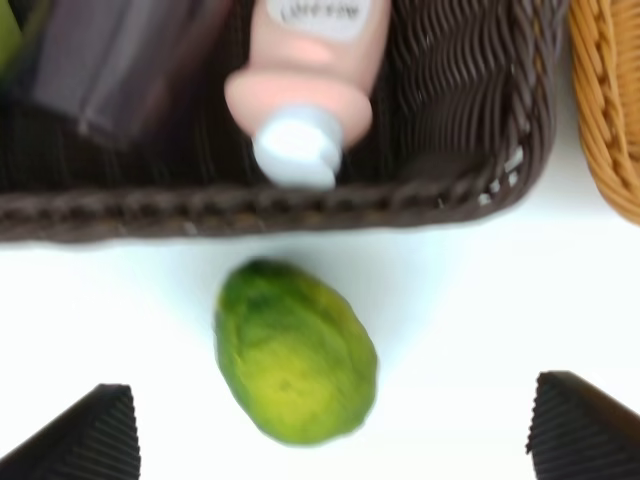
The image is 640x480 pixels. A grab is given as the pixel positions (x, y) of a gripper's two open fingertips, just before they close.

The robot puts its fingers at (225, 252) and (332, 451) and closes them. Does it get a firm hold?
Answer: Yes

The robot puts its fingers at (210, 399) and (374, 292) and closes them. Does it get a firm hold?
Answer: Yes

